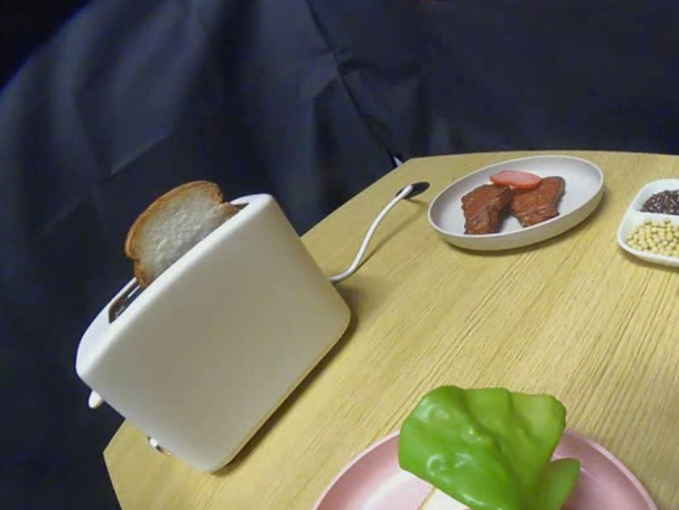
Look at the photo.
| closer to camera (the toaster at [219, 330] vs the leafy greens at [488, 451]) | leafy greens |
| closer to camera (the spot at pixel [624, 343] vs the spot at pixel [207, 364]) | spot at pixel [624, 343] |
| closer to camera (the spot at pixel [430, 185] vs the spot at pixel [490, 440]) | spot at pixel [490, 440] |
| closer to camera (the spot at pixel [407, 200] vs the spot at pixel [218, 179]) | spot at pixel [407, 200] |
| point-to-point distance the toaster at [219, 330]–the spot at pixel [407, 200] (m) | 0.413 |
